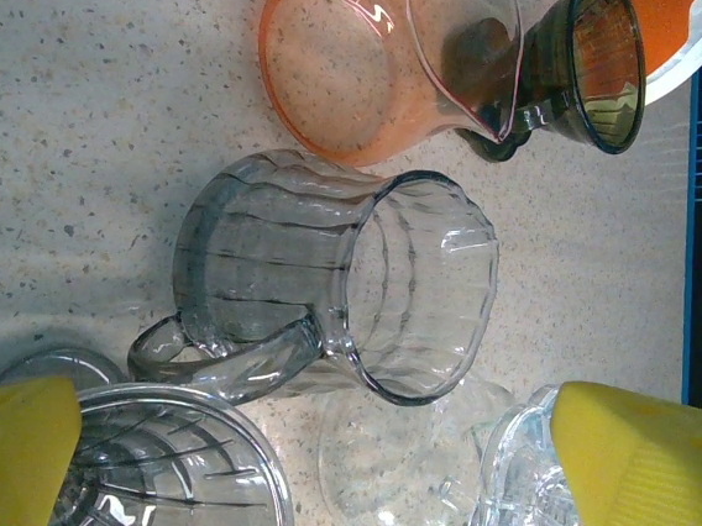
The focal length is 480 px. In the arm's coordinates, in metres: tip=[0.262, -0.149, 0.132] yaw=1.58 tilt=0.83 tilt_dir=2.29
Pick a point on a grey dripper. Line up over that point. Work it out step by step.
Grey dripper: pixel (606, 63)
Spot straight below the gripper: (209, 361)
Error right in the picture ≈ 0.284 m
Error up in the picture ≈ 0.148 m
Picture right, in the arm's axes = (cos(yaw), sin(yaw)) = (cos(1.58), sin(1.58)) = (-0.009, 1.000)
Picture up, in the arm's axes = (-sin(yaw), cos(yaw)) = (-1.000, -0.009)
Move = error right · picture right + error up · picture up = 0.284 · (-0.009, 1.000) + 0.148 · (-1.000, -0.009) = (-0.151, 0.283) m
Goal = tip + move = (0.262, -0.149) + (-0.151, 0.283) = (0.111, 0.134) m
Distance to move = √((-0.151)² + 0.283²) = 0.321 m
Lined up to begin with (within 0.02 m)? 0.321 ≥ 0.02, so no
